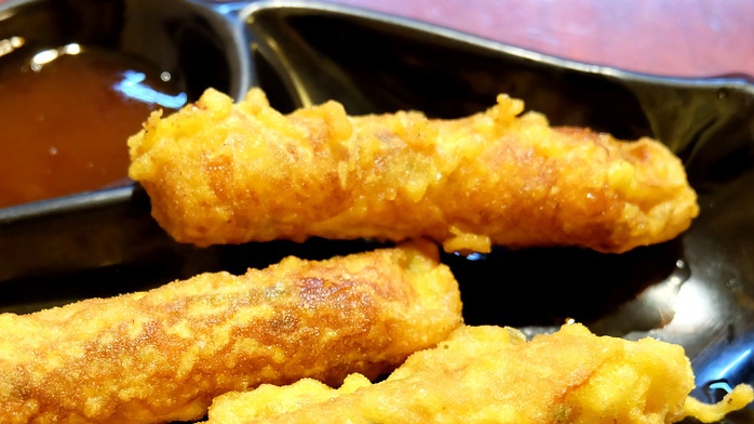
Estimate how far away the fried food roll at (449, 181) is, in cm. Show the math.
Opposite edges: (128, 171), (688, 178)
Real span: about 12.4 cm
Span in the image = sqrt((688 - 128)^2 + (178 - 171)^2) = 560 px
Focal length: about 1170 px
Depth = focal length * real span / span in the image = 1170 * 12.4 / 560 = 25.9 cm
